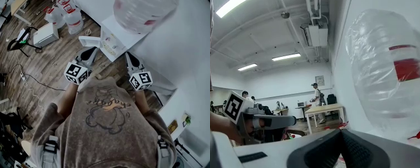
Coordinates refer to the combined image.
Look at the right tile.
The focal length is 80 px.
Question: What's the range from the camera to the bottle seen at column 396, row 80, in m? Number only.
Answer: 0.144

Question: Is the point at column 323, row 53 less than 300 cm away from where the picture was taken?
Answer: no

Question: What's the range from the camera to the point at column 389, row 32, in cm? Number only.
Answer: 15.4

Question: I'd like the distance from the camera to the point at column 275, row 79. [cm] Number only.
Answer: 515.7

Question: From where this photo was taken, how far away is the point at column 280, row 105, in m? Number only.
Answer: 4.850

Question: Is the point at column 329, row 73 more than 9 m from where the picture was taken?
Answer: no

